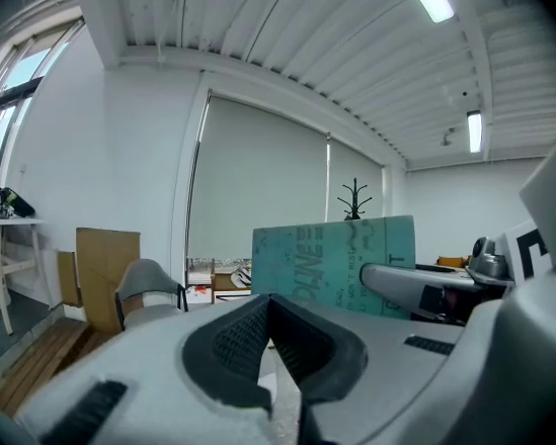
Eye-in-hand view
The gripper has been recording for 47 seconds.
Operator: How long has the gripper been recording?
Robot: 47 seconds
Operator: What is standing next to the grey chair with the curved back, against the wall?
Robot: A sheet of brown cardboard or board is standing next to the chair.
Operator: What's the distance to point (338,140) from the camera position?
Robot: About 2.23 m
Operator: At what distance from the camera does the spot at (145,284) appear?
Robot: About 0.93 m
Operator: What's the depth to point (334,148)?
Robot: About 2.20 m
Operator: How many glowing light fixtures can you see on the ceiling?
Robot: There are two glowing lights on the ceiling.
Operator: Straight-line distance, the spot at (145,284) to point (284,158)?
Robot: About 1.93 m
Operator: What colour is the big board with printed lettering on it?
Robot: The board is green, leaning towards teal.
